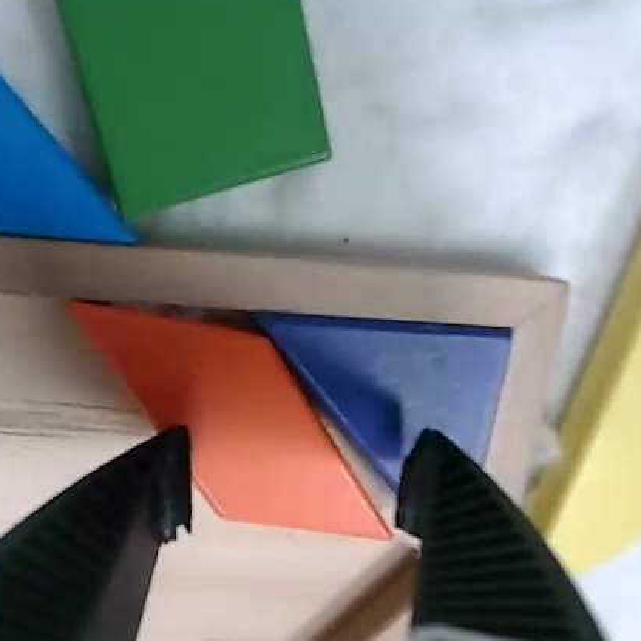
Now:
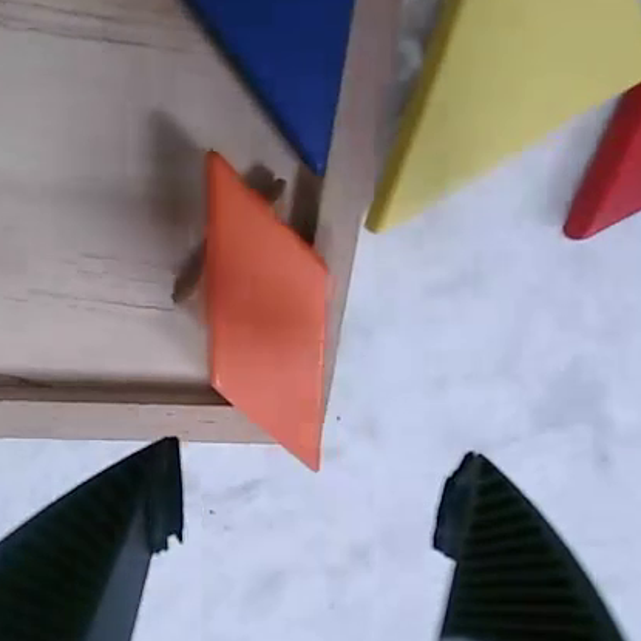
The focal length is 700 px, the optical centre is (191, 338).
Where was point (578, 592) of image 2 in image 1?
on the gripper
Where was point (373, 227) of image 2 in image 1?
hidden
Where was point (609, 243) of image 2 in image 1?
out of view
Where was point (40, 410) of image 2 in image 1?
out of view
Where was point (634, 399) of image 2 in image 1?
out of view
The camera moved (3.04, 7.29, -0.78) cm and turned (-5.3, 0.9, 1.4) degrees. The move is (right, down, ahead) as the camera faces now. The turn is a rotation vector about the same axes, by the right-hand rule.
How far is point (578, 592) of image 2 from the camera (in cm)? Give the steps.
In image 1: it moves with the camera, so can't triangulate
Depth by eye ≈ 9.3 cm
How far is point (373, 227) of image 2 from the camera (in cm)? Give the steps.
In image 1: hidden, so can't triangulate
Depth by eye ≈ 17.2 cm
